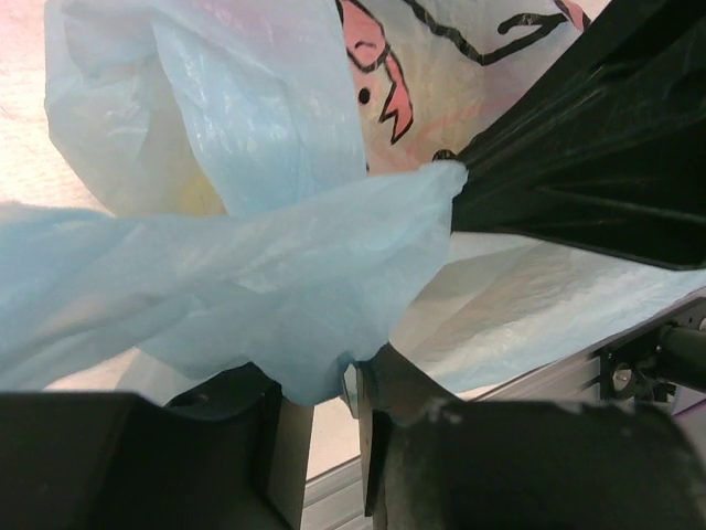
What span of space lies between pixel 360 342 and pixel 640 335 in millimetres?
449

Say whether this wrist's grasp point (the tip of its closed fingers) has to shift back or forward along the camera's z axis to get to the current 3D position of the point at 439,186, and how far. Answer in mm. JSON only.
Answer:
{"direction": "back", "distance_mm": 28}

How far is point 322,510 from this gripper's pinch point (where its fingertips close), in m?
0.219

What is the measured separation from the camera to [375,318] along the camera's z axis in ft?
0.363

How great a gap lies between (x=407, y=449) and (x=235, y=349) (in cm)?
7.2

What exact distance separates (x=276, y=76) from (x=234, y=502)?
0.095 meters

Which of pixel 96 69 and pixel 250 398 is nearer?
pixel 250 398

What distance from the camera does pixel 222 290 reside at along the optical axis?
102 millimetres

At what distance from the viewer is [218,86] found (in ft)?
0.353

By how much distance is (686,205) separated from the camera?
113 mm

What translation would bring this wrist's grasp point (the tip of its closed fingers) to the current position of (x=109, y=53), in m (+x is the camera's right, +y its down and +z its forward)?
(-0.088, -0.101, 0.016)

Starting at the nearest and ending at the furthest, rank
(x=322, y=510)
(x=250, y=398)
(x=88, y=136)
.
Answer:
(x=250, y=398)
(x=88, y=136)
(x=322, y=510)

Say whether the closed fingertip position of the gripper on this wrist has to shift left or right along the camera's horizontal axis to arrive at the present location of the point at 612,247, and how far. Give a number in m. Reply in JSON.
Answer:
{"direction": "right", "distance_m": 0.084}

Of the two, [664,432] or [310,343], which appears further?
[310,343]

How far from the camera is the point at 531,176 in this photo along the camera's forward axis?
0.387 ft

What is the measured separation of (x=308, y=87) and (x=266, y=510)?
0.096 metres

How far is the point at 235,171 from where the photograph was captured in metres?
0.110

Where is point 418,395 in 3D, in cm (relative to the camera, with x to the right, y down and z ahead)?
(1.2, 2.3, 7.8)

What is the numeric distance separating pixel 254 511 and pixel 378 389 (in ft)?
0.097

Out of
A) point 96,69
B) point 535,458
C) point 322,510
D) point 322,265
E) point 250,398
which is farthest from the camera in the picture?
point 322,510

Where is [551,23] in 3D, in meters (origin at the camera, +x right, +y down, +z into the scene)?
(0.113, -0.139, 0.242)

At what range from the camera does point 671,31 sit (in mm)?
91

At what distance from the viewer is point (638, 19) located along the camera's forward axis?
9.3 centimetres

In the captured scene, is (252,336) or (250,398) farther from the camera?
(252,336)

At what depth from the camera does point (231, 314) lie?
103 mm

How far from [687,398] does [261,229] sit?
61.3 centimetres

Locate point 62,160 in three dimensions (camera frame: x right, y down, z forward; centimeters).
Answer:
(-13.7, -5.2, 20.3)
